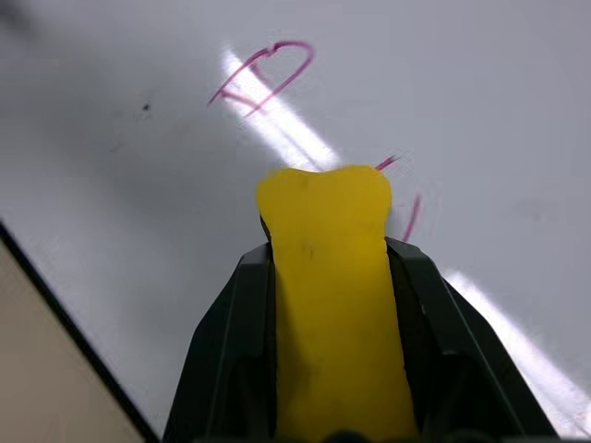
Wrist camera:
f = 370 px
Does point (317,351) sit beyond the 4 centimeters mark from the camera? Yes
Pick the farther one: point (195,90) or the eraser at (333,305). point (195,90)
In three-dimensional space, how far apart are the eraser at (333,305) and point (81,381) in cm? 9.0
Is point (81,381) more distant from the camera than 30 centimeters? No
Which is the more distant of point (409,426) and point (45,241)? point (45,241)
